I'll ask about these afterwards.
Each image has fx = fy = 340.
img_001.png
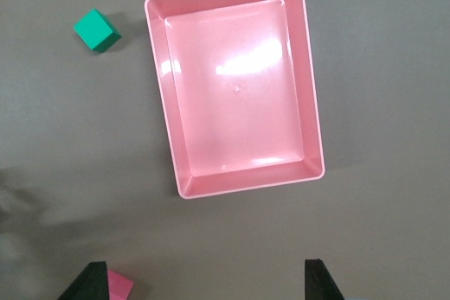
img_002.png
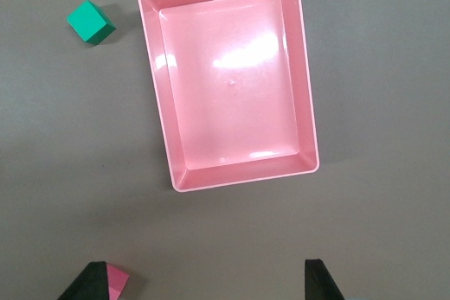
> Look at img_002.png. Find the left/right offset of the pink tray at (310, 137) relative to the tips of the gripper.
Right 149 millimetres.
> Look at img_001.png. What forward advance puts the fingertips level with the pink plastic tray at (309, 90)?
388 millimetres.
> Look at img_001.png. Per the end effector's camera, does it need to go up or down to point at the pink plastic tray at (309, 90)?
Up.
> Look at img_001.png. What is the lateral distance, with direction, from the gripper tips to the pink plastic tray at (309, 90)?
Right 144 millimetres.
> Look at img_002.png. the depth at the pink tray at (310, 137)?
555 millimetres.
